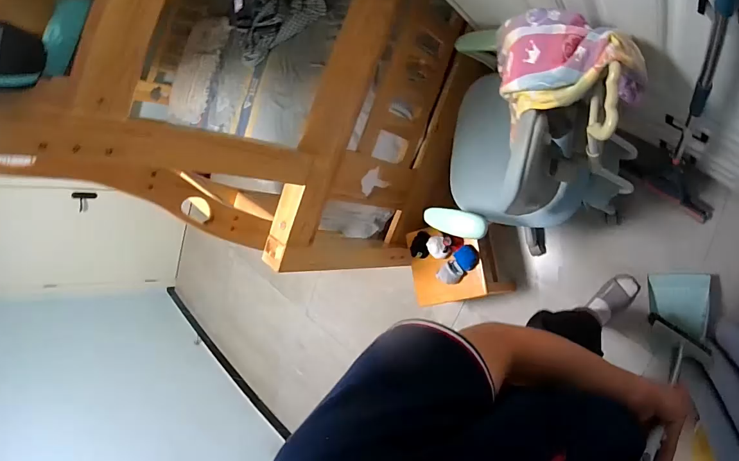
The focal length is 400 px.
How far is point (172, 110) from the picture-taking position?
235.8 cm

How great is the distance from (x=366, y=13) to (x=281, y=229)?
590 mm

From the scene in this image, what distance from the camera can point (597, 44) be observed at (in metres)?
0.486

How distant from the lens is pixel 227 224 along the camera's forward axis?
1006mm

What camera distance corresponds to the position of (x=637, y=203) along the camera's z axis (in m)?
1.135

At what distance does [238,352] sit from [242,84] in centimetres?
165.0

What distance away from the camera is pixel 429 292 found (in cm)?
134.9

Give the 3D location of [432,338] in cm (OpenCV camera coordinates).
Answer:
(5.7, 9.5, 33.9)

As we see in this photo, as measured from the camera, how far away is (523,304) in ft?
4.647

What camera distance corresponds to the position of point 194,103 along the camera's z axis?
218.8 centimetres

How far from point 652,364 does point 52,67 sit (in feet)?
6.094

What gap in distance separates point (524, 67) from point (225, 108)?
1.829 m

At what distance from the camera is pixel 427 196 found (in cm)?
135.0

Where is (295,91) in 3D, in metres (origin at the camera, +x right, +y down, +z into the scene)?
(-0.315, -0.622, 1.654)

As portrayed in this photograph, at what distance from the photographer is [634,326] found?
3.816ft

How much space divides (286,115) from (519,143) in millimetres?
1259

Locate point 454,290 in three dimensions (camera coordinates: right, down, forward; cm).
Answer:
(28.4, 19.6, 128.1)
